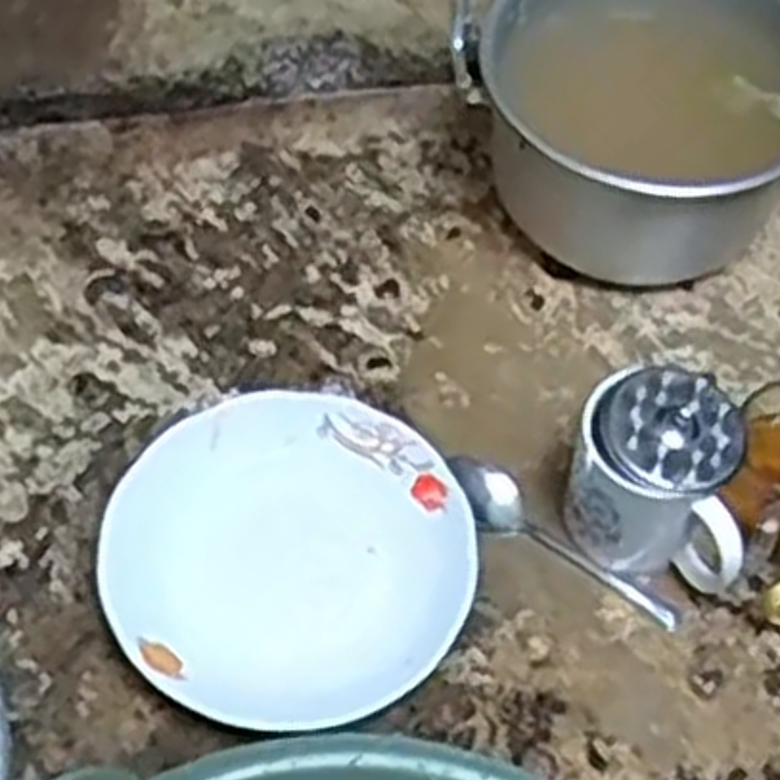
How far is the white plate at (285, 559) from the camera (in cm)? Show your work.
Edges: (96, 559), (480, 559)
Actual size ≈ 20.9 cm
Size in pixels = 480 - 96 = 384 px
Focal length ≈ 1390 px
Distance = focal length · actual size / size in pixels = 1390 · 20.9 / 384 = 75.7 cm
